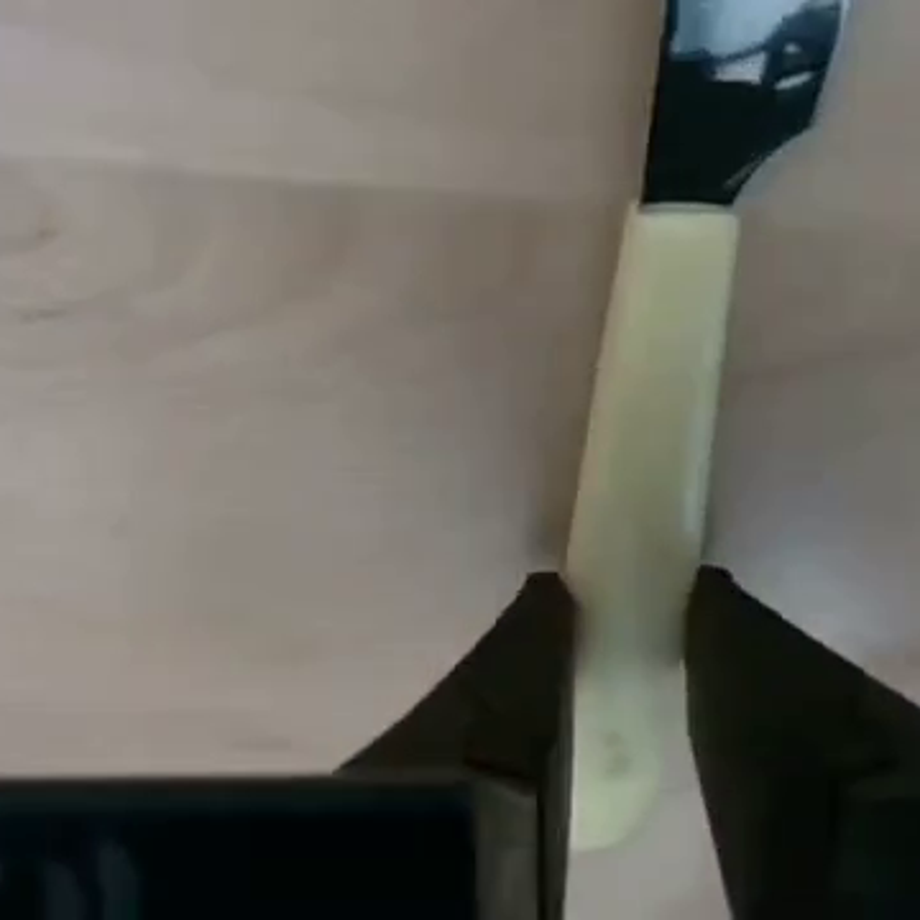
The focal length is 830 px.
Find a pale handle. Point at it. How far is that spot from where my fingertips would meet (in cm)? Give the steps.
Where the fingertips would meet: at (619, 606), depth: about 10.9 cm
Pale handle: at (647, 458), depth: about 9.4 cm
Ahead = object depth - fingertip depth = 9.4 - 10.9 = -1.5 cm
Right of the fingertips: about 0.2 cm
Down from the fingertips: about -1.9 cm
Total distance = sqrt(ahead^2 + right^2 + down^2) = sqrt((-1.5)^2 + 0.2^2 + (-1.9)^2) = 2.4 cm
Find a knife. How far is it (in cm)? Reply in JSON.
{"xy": [750, 49], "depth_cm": 7.0}
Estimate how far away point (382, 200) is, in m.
0.08
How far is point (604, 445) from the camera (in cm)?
9.4
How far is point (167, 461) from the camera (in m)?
0.10
